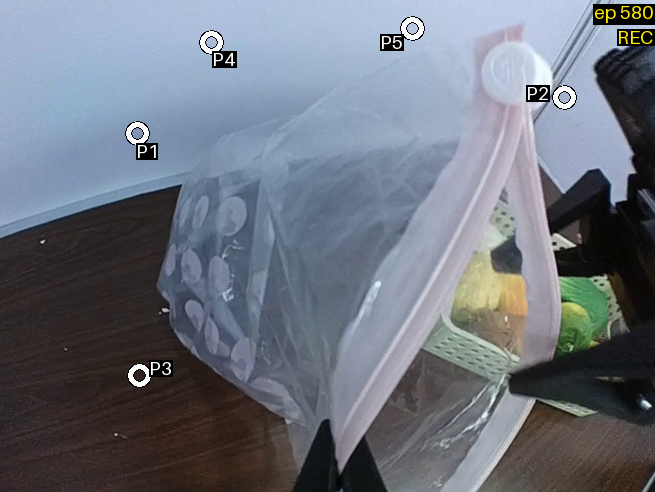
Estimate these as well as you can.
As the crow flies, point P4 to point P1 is 5.8 in.
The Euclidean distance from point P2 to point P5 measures 17.0 in.
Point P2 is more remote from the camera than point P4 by 10.5 in.
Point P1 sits 14.4 in from the camera.
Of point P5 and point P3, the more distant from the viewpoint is point P5.
